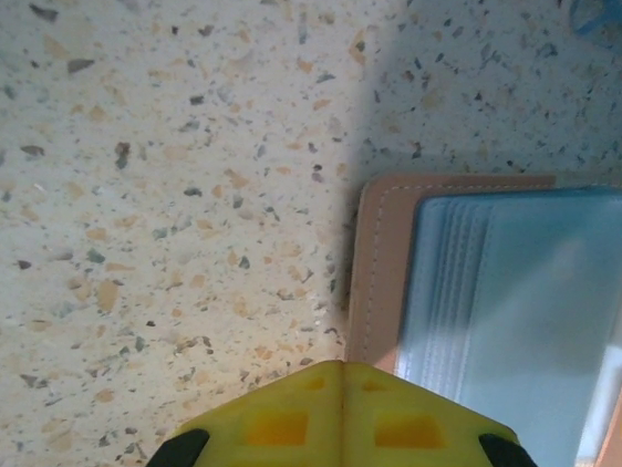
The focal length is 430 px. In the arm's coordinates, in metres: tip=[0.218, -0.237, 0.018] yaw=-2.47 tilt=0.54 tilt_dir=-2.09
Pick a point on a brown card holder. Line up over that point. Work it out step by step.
Brown card holder: pixel (392, 198)
Going straight down, the gripper lands at: (325, 367)
Gap right in the image ≈ 0.013 m
Gap up in the image ≈ 0.039 m
Image right, in the arm's axes = (cos(yaw), sin(yaw)) = (cos(-2.47), sin(-2.47)) = (-0.783, -0.622)
Image up, in the arm's axes = (-sin(yaw), cos(yaw)) = (0.622, -0.783)
Move = gap right × image right + gap up × image up = 0.013 × (-0.783, -0.622) + 0.039 × (0.622, -0.783) = (0.014, -0.039) m
New position = tip + move = (0.218, -0.237) + (0.014, -0.039) = (0.232, -0.276) m
Length of the move = √(0.014² + (-0.039)²) = 0.041 m
Lined up already (within 0.02 m)? 0.041 ≥ 0.02, so no
